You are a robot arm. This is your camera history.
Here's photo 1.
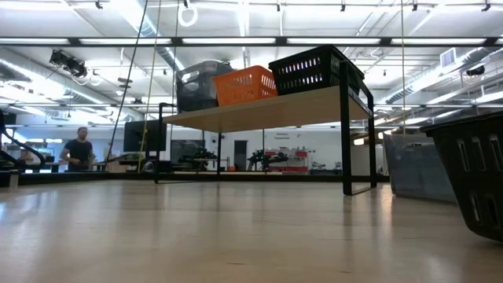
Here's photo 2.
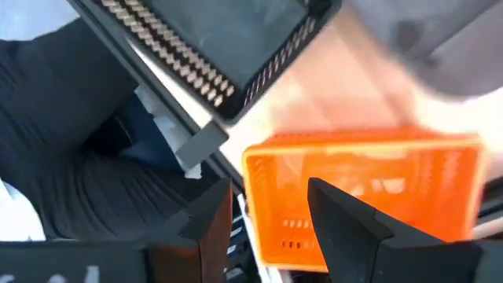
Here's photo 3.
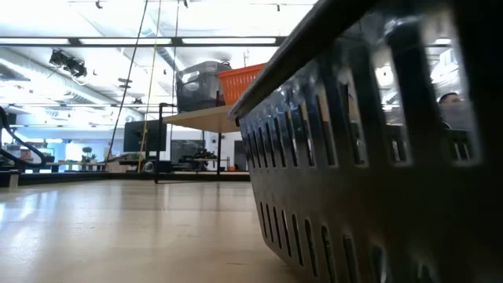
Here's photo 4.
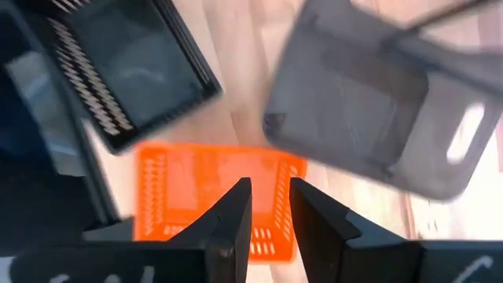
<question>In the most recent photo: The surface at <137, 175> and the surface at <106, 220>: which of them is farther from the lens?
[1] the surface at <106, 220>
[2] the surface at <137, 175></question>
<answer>[1]</answer>
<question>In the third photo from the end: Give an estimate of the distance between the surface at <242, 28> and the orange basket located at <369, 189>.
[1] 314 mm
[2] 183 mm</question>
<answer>[2]</answer>
